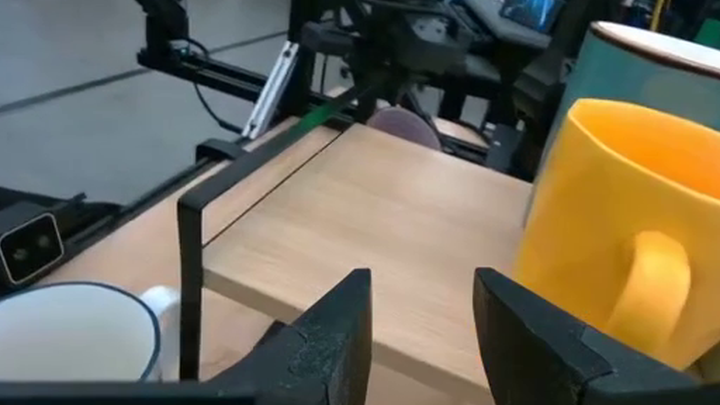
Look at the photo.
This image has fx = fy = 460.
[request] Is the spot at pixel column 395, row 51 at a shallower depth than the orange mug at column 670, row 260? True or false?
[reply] False.
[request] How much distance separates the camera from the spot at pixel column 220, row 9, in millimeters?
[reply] 4028 mm.
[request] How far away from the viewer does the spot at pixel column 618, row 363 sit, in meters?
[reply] 0.059 m.
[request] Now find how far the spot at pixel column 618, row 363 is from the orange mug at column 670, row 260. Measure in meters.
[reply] 0.075 m.
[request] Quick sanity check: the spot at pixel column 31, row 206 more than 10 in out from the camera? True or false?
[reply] True.
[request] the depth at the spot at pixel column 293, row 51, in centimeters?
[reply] 64.3 cm.
